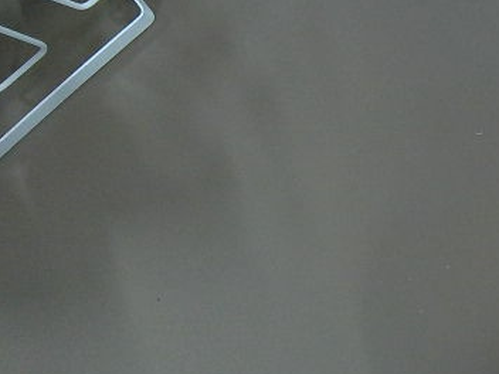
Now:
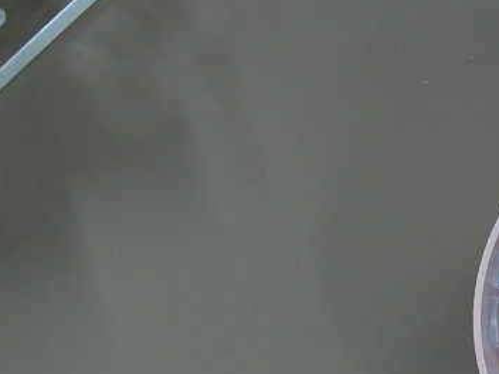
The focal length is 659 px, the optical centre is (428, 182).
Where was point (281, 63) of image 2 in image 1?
[330, 106]
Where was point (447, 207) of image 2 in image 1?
[496, 263]
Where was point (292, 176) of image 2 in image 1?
[338, 224]
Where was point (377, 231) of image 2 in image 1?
[423, 285]
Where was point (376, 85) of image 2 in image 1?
[427, 134]
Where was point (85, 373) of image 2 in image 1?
out of view
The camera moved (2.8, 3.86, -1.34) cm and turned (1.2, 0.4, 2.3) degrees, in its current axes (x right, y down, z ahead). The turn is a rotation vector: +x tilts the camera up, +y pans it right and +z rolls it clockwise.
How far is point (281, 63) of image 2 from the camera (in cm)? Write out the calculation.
Same point in image 1: (330, 106)
Lens distortion: small
With the camera's turn undone = (330, 106) rotated by (-1.2, -0.4, -2.3) degrees = (323, 124)
Parallax in y = 124 - 63 = 61 px
Pixels from centre = 124 - 182 = -58 px
Depth = (focal length · move down - pixels from centre · move ahead) / parallax = (659 · 3.86 - (-58) · (-1.34)) / 61 = (2543.74 - 77.72) / 61 = 2466.02 / 61 = 40.4 cm
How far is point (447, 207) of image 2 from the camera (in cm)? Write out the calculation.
Same point in image 1: (496, 263)
Lens distortion: small
With the camera's turn undone = (496, 263) rotated by (-1.2, -0.4, -2.3) degrees = (495, 274)
Parallax in y = 274 - 207 = 67 px
Pixels from centre = 274 - 182 = 92 px
Depth = (focal length · move down - pixels from centre · move ahead) / parallax = (659 · 3.86 - 92 · (-1.34)) / 67 = (2543.74 - (-123.28)) / 67 = 2667.02 / 67 = 39.8 cm
